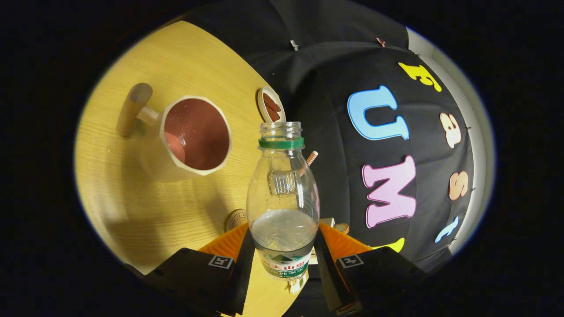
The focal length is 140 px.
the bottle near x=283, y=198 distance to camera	90 mm.
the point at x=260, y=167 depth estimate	95 mm.
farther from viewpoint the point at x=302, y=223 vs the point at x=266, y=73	The point at x=266, y=73.
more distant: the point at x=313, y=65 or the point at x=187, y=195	The point at x=313, y=65.
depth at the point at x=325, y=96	658 mm.
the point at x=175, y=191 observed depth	156 mm.
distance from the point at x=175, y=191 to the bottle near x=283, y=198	168 mm.
